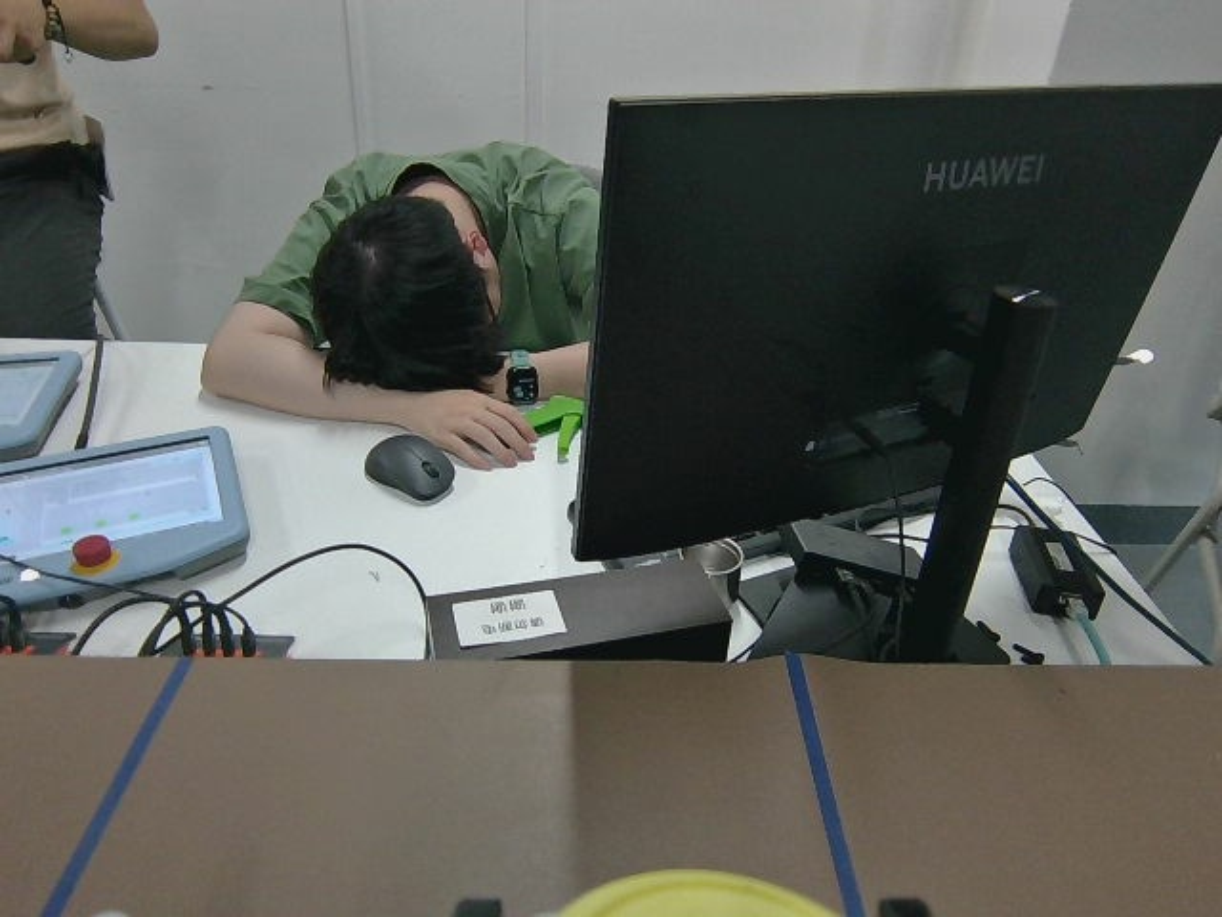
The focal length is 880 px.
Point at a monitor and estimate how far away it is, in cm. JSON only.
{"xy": [808, 253], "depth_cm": 54.5}
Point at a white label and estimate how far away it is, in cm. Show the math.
Location: (503, 619)
Endpoints: (456, 625), (560, 612)
Span in pixels = √((560 − 456)² + (625 − 612)²) = 105 px
Real span ≈ 7.9 cm
Distance = focal length × real span / span in pixels = 880 × 7.9 / 105 = 66.2 cm
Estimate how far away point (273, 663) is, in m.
0.573
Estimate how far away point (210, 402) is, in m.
1.060
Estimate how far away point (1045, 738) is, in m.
0.550
